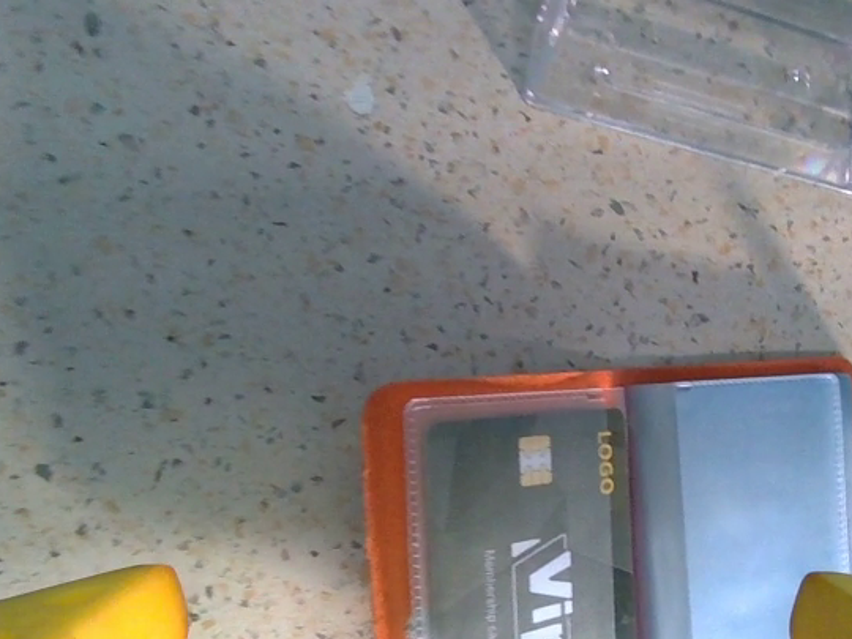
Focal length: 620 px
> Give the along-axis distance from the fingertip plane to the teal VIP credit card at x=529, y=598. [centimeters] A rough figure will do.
3 centimeters.
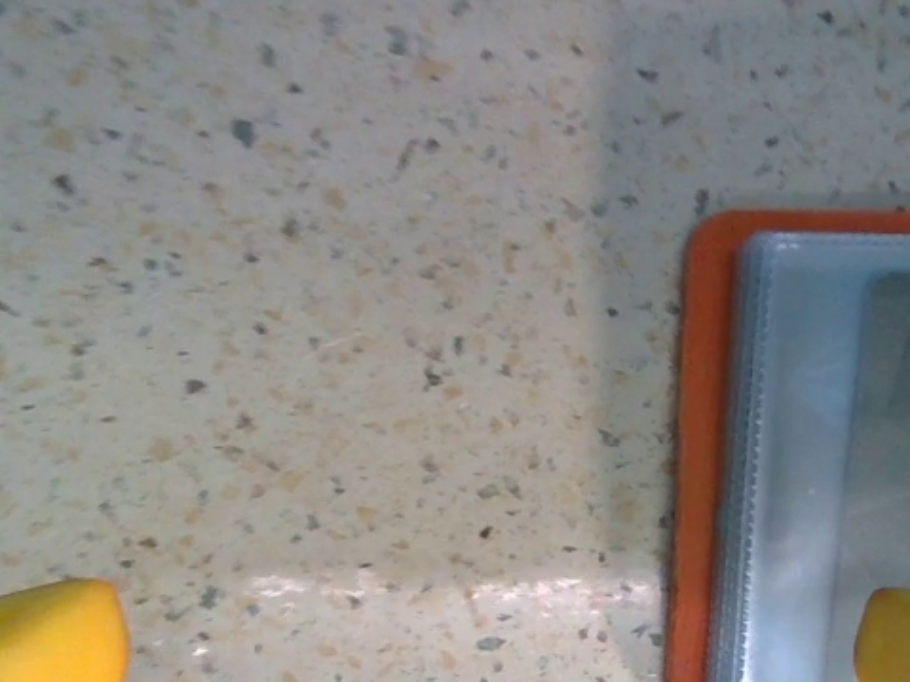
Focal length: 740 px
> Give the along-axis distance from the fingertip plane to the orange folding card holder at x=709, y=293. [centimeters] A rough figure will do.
5 centimeters.
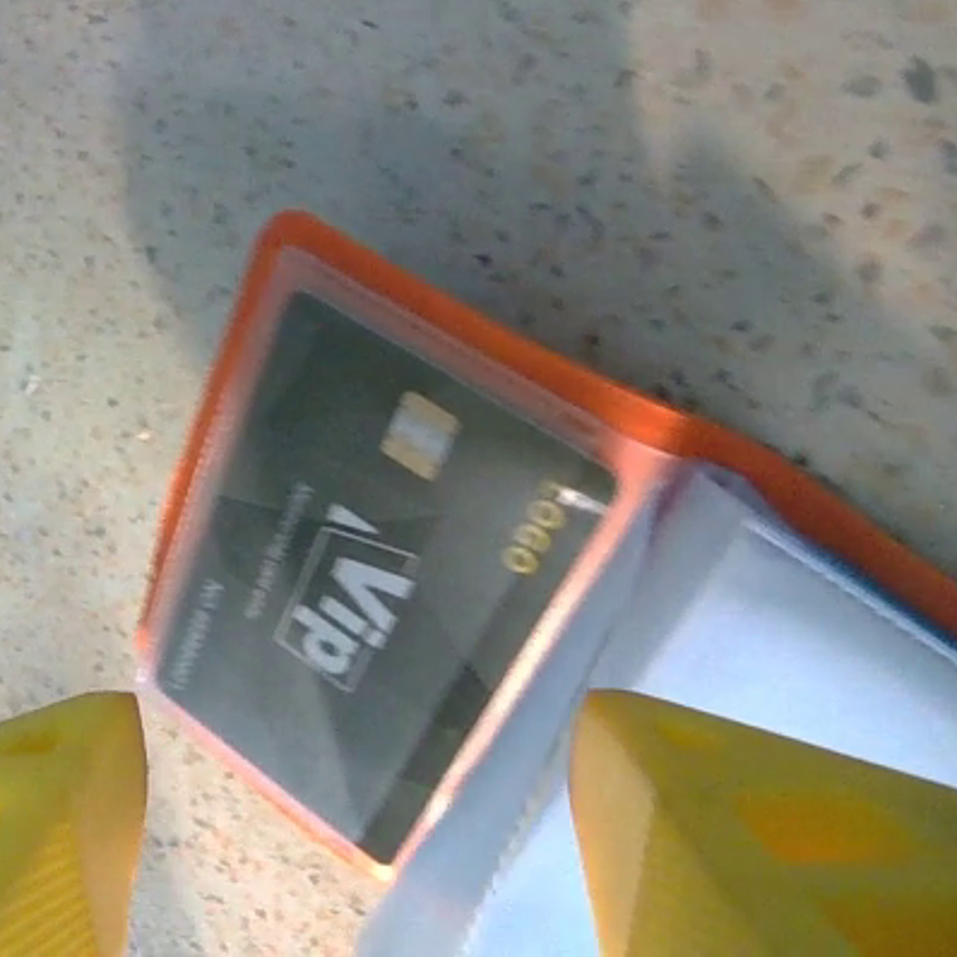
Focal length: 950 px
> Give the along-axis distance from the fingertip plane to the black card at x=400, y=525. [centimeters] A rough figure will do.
5 centimeters.
